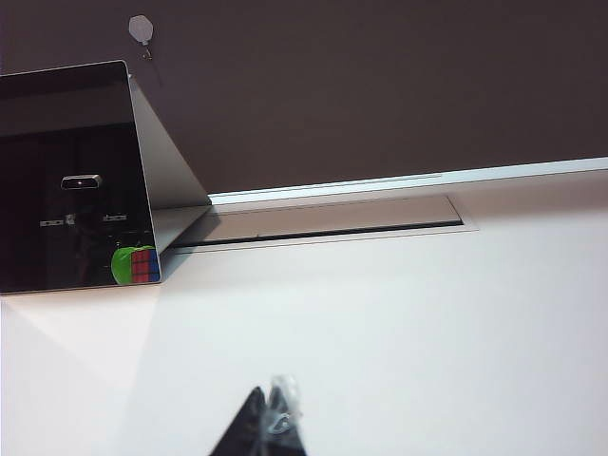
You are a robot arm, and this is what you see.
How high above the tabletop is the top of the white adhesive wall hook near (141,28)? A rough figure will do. 26 cm
